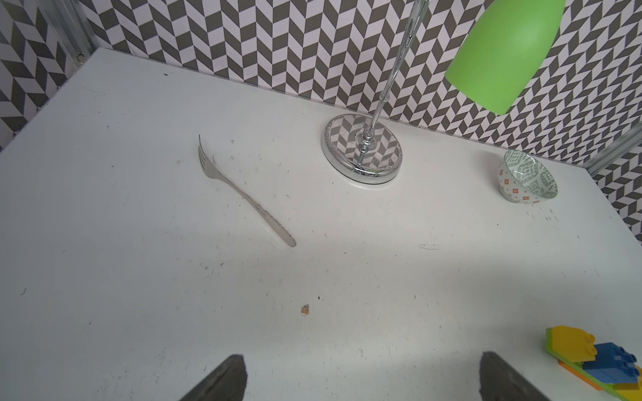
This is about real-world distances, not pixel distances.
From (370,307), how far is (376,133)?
275mm

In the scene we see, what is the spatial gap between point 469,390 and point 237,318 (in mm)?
264

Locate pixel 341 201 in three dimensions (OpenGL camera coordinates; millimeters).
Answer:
(34, -2, -358)

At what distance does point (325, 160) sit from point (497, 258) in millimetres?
314

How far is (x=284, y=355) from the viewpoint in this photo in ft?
0.765

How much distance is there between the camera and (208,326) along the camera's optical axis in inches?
9.30

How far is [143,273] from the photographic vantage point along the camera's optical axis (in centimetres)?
25.5

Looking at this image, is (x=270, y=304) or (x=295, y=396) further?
(x=270, y=304)

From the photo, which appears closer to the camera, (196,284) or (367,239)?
(196,284)

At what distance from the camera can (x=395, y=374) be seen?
0.786 ft

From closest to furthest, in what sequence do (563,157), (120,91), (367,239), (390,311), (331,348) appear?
(331,348) → (390,311) → (367,239) → (120,91) → (563,157)

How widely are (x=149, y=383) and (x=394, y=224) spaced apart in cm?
31.2

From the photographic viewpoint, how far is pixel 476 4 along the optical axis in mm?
374

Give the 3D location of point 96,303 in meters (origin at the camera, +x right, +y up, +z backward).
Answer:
(-0.199, -0.087, -0.234)

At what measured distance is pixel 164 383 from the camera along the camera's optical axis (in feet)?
0.681

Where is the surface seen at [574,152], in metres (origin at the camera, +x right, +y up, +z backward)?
(0.662, 0.121, -0.570)

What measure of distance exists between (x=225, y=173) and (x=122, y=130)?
140 mm

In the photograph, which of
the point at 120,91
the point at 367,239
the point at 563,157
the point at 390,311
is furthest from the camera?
the point at 563,157

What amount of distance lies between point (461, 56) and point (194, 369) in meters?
0.374

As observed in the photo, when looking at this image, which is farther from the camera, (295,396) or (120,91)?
(120,91)

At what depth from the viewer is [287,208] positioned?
0.332 m

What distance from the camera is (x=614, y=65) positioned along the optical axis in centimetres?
42.2

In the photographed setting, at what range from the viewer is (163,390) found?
0.671ft
